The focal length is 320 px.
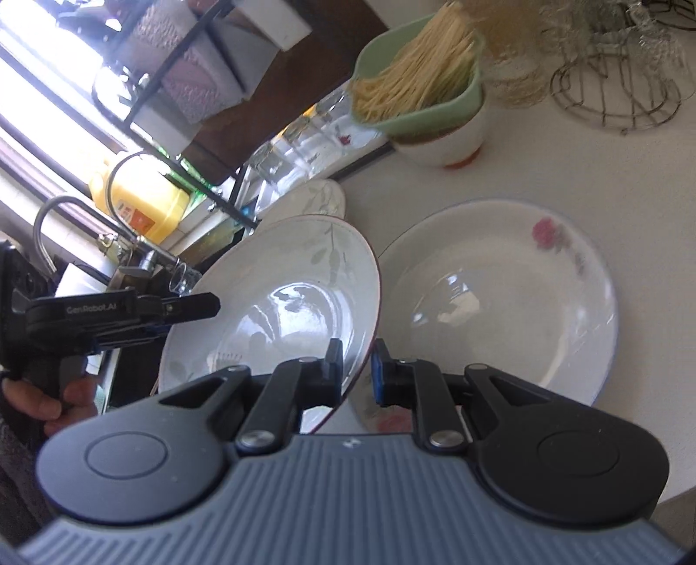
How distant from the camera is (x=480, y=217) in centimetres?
23.9

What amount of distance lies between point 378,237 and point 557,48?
0.305 m

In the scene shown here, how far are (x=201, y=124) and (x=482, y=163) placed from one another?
0.383 meters

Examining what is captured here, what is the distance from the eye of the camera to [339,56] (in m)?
0.371

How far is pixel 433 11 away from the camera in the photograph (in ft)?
1.171

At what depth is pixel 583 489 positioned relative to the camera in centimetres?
3.4

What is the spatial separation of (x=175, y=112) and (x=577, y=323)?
1.648 feet

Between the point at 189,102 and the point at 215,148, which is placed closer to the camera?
the point at 189,102

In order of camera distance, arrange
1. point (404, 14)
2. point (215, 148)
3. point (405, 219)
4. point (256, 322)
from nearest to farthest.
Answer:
point (256, 322) → point (405, 219) → point (404, 14) → point (215, 148)

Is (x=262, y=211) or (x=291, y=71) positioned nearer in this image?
(x=291, y=71)

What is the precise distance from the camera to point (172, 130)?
1.205 feet

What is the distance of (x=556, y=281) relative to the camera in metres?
0.196

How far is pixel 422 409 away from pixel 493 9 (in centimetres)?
36.6

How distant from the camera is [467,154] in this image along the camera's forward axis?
296mm

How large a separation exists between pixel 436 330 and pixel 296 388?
0.186m

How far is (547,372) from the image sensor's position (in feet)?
0.572

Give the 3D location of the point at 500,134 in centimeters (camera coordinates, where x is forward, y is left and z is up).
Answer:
(30.8, -16.4, 15.0)

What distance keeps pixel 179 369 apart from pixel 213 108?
1.112ft

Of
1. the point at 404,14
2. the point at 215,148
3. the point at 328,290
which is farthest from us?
the point at 215,148

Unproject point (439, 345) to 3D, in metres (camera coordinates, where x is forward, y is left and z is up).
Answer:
(0.237, -0.066, -0.059)

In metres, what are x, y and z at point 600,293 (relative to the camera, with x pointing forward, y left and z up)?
(0.156, -0.153, -0.015)

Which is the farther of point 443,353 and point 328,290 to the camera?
point 443,353

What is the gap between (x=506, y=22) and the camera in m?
0.237
